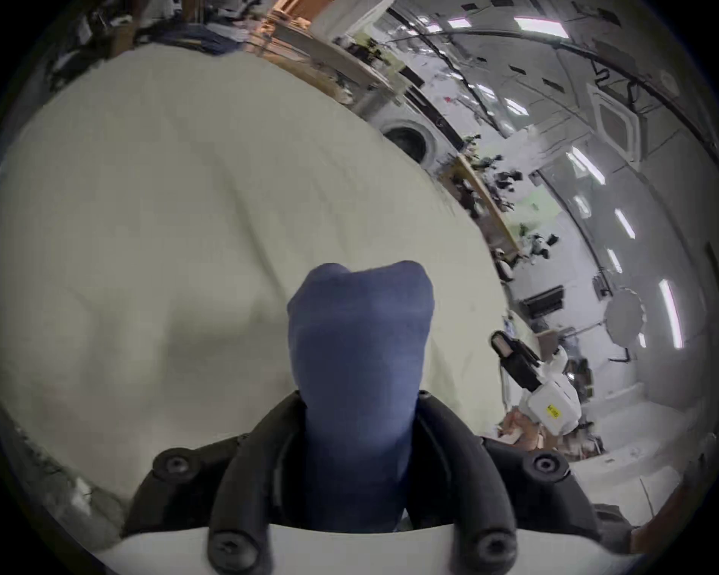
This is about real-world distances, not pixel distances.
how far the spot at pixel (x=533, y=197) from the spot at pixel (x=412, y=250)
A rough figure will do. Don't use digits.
Five thousand seven hundred eighty-eight millimetres
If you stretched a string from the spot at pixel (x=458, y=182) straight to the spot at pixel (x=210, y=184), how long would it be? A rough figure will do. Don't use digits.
Five thousand six hundred ninety-one millimetres
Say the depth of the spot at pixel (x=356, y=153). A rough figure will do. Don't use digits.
Five hundred eight millimetres
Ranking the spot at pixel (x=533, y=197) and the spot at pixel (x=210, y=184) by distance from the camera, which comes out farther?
The spot at pixel (x=533, y=197)
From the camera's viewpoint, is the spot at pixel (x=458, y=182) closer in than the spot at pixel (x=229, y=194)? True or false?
False
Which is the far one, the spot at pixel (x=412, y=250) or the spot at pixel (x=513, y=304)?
The spot at pixel (x=513, y=304)
